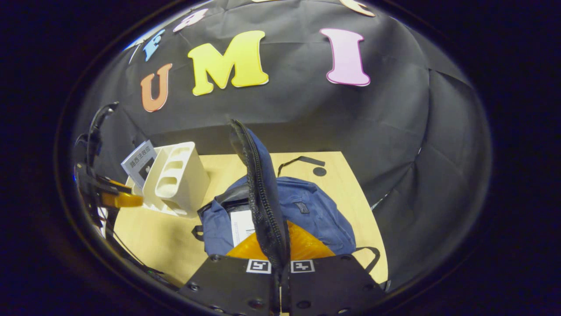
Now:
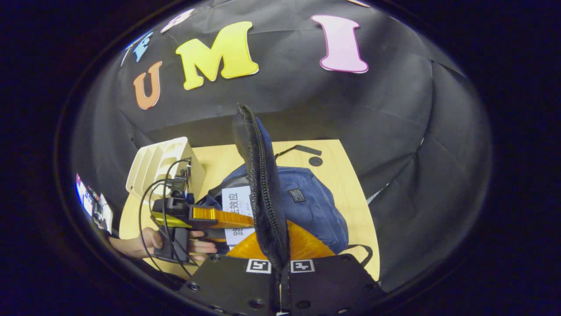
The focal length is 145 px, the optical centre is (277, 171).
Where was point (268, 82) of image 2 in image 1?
[276, 93]
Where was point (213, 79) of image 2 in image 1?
[223, 86]
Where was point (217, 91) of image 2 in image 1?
[226, 99]
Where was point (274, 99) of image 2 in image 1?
[281, 110]
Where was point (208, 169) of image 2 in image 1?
[213, 176]
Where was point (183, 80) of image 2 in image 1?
[192, 86]
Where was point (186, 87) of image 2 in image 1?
[194, 92]
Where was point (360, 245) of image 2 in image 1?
[367, 247]
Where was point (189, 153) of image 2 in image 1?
[196, 159]
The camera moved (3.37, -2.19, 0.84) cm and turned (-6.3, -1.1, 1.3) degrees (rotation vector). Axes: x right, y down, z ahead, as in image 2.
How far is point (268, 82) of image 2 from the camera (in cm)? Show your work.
Same point in image 1: (276, 93)
Lens distortion: too large to triangulate
Estimated depth ~ 44.0 cm
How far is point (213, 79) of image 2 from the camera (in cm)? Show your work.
Same point in image 1: (223, 86)
Lens distortion: too large to triangulate
Estimated depth ~ 43.9 cm
